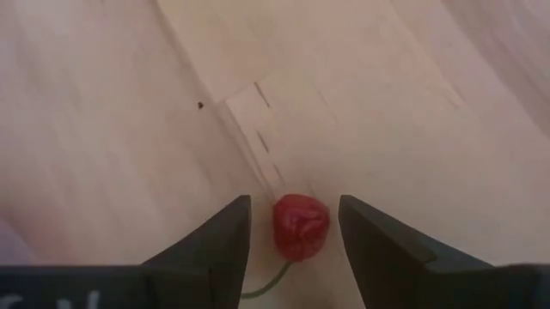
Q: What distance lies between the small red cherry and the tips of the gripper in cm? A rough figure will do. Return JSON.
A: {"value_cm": 1}
